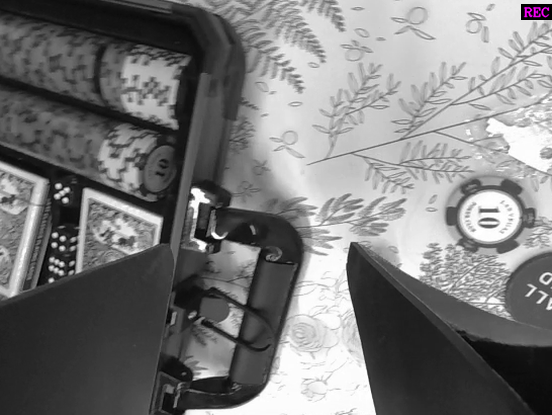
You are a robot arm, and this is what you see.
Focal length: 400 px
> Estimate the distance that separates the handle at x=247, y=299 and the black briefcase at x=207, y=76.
The actual distance between the handle at x=247, y=299 and the black briefcase at x=207, y=76 is close to 12.9 centimeters.
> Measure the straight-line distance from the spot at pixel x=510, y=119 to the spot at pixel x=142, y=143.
The spot at pixel x=510, y=119 and the spot at pixel x=142, y=143 sit about 18.6 centimeters from each other.
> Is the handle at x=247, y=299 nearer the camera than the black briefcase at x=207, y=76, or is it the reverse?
Of the handle at x=247, y=299 and the black briefcase at x=207, y=76, the shallower in depth is the black briefcase.
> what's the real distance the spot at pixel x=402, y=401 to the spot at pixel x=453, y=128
Measured in 3D, the distance from the spot at pixel x=402, y=401 to the spot at pixel x=453, y=128 is 14.8 centimeters.
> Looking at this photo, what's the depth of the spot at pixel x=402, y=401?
By my estimate, the spot at pixel x=402, y=401 is 9.4 centimeters from the camera.
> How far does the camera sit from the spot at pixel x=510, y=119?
The distance from the camera to the spot at pixel x=510, y=119 is 19.1 centimeters.
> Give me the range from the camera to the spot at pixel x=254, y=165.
The estimated depth of the spot at pixel x=254, y=165 from the camera is 23.9 centimeters.
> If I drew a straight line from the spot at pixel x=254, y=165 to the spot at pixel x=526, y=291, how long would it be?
The actual distance between the spot at pixel x=254, y=165 and the spot at pixel x=526, y=291 is close to 16.0 centimeters.
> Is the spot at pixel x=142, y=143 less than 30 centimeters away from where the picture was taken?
Yes
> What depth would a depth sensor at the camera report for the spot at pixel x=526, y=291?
The depth at the spot at pixel x=526, y=291 is 20.2 centimeters.
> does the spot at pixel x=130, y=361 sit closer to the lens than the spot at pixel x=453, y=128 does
Yes
